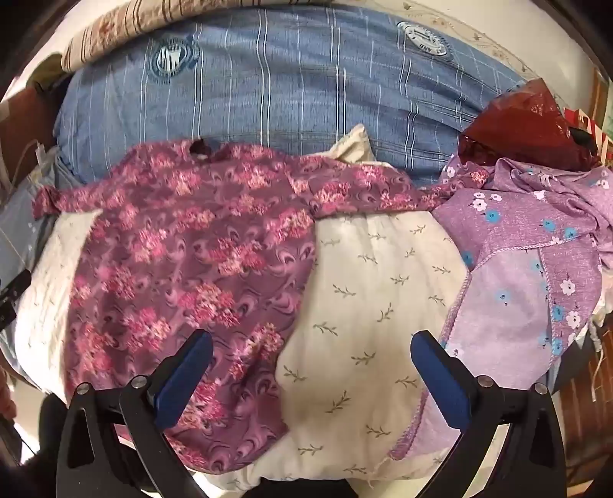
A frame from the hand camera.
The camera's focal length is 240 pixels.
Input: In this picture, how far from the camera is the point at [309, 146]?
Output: 459 millimetres
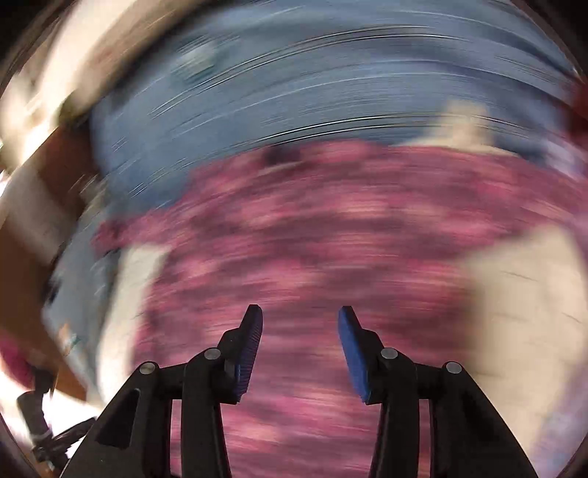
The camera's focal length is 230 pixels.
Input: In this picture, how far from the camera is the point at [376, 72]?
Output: 259 millimetres
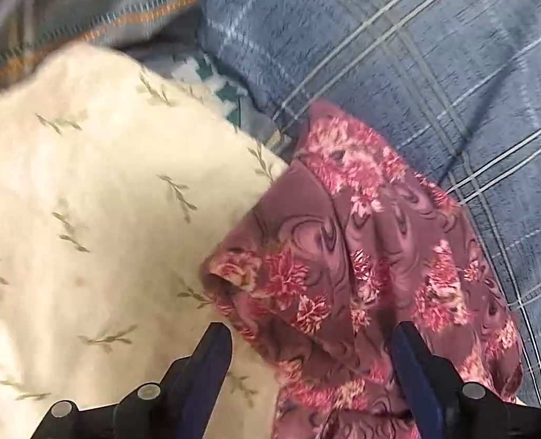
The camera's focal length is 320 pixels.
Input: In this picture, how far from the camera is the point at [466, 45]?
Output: 180 millimetres
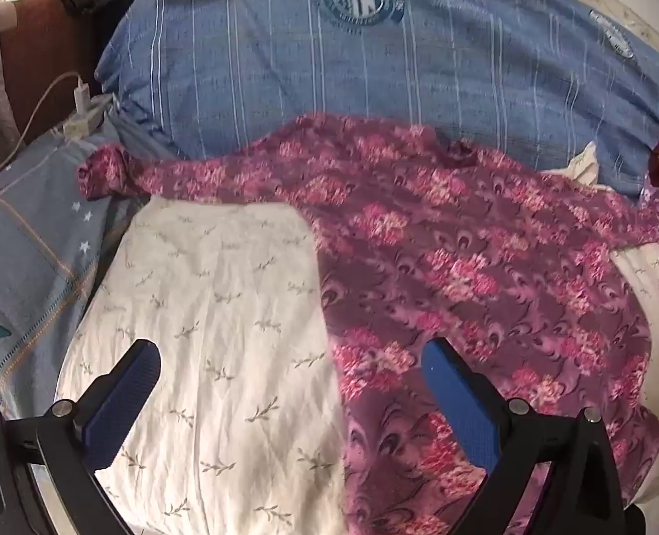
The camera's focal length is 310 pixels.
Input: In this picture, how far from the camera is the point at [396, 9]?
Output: 380 millimetres
